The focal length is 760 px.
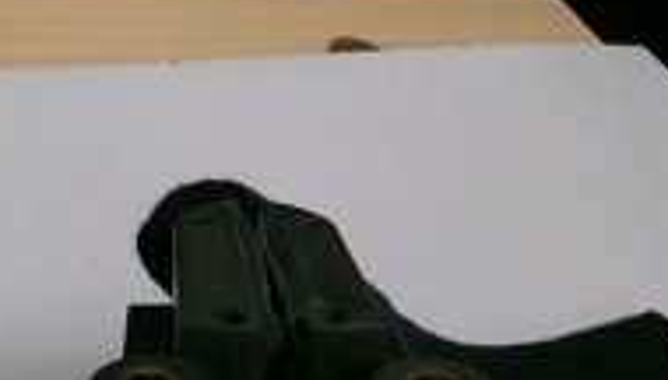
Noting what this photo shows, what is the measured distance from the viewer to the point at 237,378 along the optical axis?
0.082 m

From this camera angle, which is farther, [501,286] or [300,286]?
[501,286]

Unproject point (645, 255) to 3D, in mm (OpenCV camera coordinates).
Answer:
(165, 37, 448)

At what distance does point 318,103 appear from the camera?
1.349 ft

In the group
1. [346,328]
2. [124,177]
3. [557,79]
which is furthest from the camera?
[557,79]

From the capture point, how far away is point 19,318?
25.6cm

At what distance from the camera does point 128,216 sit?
30.8cm

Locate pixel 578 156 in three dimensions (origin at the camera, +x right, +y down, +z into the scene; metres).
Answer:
(0.140, -0.018, 0.483)

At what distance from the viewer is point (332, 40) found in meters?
0.495

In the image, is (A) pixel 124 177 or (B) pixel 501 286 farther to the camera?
(B) pixel 501 286

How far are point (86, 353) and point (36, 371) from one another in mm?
19

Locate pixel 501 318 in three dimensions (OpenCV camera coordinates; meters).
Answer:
(0.075, 0.060, 0.365)

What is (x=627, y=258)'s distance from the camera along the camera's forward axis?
0.438 m

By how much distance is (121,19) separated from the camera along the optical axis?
1.377 feet

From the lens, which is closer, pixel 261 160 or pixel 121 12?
pixel 261 160

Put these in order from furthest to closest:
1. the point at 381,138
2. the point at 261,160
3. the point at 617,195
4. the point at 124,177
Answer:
the point at 617,195
the point at 381,138
the point at 261,160
the point at 124,177

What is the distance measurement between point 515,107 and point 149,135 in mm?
240

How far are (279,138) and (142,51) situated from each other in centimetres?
9.7

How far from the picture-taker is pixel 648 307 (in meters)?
0.418

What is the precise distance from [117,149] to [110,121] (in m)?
0.017

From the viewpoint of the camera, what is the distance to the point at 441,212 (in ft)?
1.298

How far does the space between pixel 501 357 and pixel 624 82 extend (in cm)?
29.1

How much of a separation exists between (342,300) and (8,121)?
267 mm
